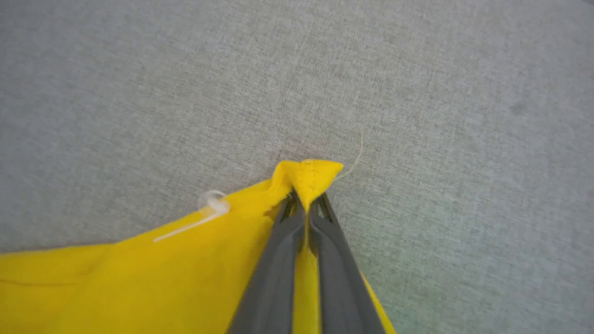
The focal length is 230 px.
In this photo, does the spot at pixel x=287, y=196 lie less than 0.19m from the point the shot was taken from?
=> Yes
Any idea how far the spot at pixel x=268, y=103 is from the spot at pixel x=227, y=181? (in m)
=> 0.040m
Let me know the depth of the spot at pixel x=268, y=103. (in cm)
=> 10.5cm
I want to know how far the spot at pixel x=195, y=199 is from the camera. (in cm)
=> 9.9cm
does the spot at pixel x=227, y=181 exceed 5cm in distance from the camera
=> Yes
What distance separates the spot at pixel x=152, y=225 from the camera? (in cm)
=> 9.7cm
